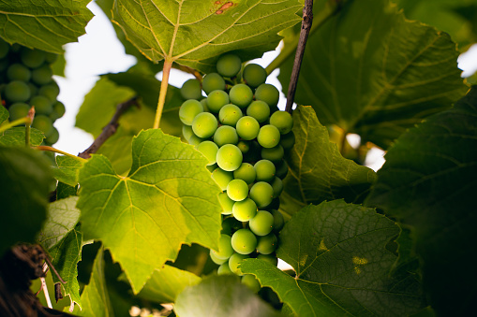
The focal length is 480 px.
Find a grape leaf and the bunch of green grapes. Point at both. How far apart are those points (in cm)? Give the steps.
Grape leaf: at (149, 205), depth ≈ 26.6 cm
Bunch of green grapes: at (241, 157), depth ≈ 28.6 cm
Offset in the image plane ≈ 5.8 cm
Depth offset = 28.6 - 26.6 = 2.0 cm
Distance = √(offset in the image plane² + depth offset²) = √(5.8² + 2.0²) = 6.1 cm
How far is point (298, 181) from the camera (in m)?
0.330
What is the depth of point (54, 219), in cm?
27.5
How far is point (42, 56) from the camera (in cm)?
36.2
